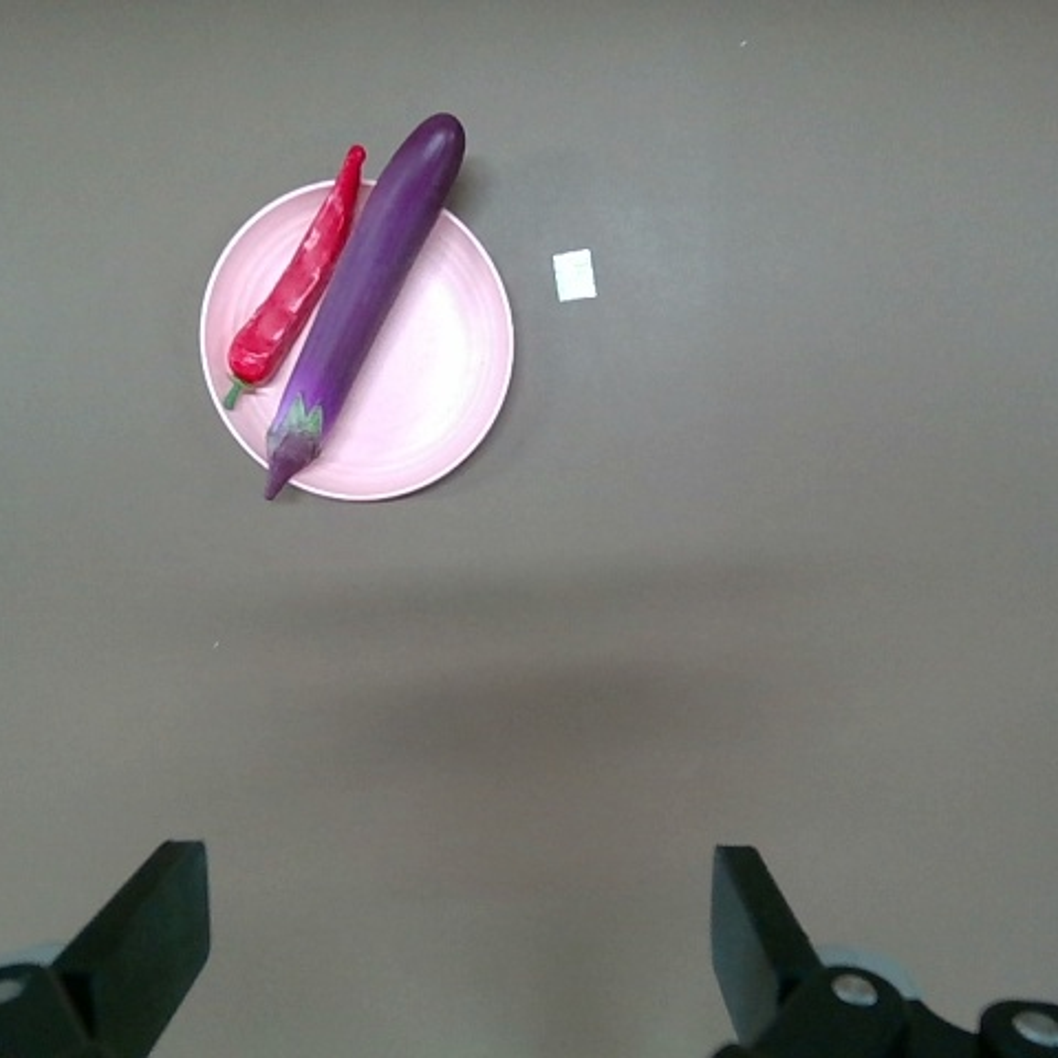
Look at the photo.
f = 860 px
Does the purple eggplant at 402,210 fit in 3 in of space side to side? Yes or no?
yes
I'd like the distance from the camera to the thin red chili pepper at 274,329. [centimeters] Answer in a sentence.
Seen from the camera, the thin red chili pepper at 274,329 lies at a depth of 53.5 cm.
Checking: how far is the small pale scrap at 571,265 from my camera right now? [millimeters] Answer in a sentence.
From the viewpoint of this photo, the small pale scrap at 571,265 is 553 mm away.
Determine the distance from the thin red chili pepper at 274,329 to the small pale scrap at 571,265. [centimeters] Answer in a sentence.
A straight line from the thin red chili pepper at 274,329 to the small pale scrap at 571,265 would be 19.4 cm long.
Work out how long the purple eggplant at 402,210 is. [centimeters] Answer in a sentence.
Judging from the image, the purple eggplant at 402,210 is about 24.0 cm long.
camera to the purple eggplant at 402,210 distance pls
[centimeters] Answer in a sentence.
In this image, the depth of the purple eggplant at 402,210 is roughly 49.7 cm.
